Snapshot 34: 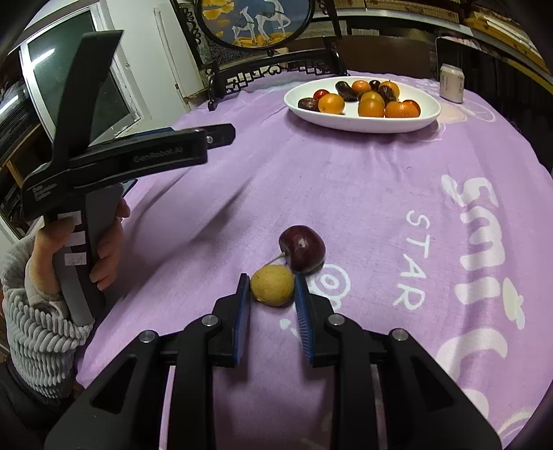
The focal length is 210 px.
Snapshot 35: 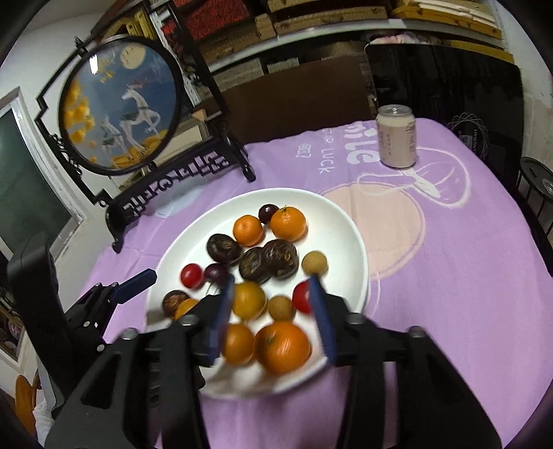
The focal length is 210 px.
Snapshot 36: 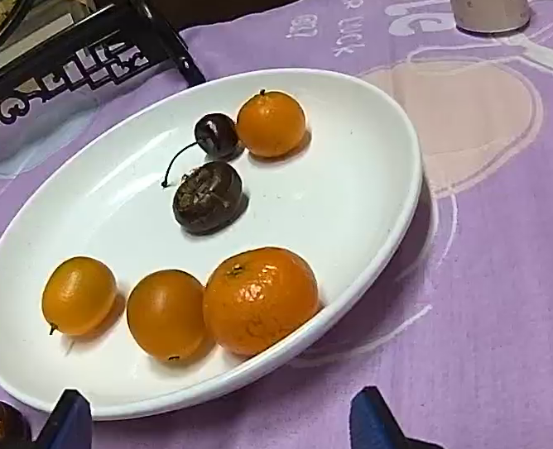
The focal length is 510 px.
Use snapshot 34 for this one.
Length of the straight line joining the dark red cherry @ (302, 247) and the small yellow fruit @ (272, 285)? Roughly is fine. It's about 3 centimetres.
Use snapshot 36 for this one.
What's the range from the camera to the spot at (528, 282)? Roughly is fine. About 19 centimetres.
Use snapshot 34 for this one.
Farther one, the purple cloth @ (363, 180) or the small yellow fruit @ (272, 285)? The more distant is the purple cloth.
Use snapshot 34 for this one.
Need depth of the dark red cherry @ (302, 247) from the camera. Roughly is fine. About 12 centimetres.
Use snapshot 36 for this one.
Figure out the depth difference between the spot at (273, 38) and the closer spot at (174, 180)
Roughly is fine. Depth difference is 16 centimetres.
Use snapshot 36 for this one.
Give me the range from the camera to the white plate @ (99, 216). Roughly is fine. Its depth is about 33 centimetres.
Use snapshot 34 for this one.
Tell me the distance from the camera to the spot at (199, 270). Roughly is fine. It's about 16 centimetres away.
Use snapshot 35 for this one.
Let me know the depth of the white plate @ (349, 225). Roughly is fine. About 20 centimetres.
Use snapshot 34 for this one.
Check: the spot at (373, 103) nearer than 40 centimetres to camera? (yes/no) Yes
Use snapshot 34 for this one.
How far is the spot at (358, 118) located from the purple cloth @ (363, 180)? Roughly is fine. I'd say 8 centimetres.
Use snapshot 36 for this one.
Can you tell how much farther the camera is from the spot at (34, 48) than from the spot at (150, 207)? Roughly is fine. Approximately 15 centimetres.
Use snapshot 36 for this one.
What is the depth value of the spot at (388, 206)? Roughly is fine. It's 23 centimetres away.
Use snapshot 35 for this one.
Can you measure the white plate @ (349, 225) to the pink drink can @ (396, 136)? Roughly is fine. Straight line: 17 centimetres.
